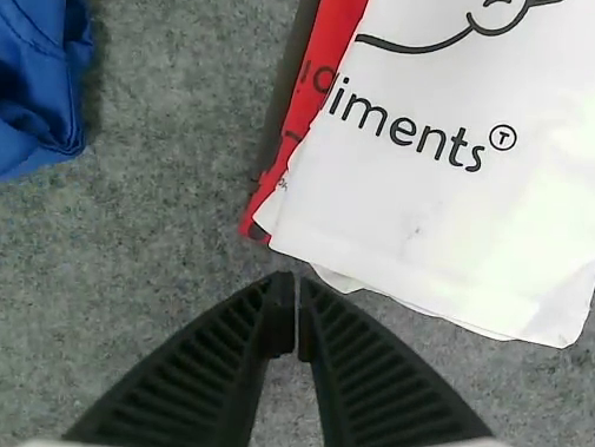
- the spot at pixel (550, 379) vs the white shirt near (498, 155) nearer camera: The white shirt near (498, 155).
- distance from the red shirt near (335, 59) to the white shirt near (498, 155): 0.086 metres.
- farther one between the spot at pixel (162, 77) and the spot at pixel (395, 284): The spot at pixel (162, 77).
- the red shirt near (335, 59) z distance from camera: 0.243 metres.
